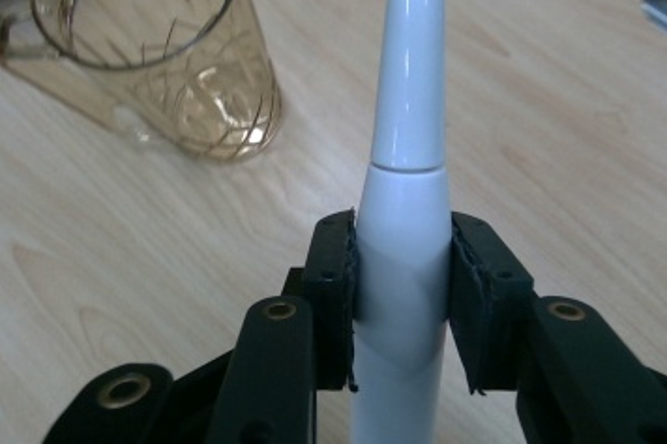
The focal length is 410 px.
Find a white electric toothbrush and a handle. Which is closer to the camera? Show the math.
White electric toothbrush: pixel (405, 207), depth ≈ 8.4 cm
Handle: pixel (32, 62), depth ≈ 16.9 cm
Comparison: 8.4 < 16.9
Closer: white electric toothbrush
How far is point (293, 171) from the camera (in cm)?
23.7
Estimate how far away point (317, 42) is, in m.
0.257
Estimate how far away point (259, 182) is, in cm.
23.5
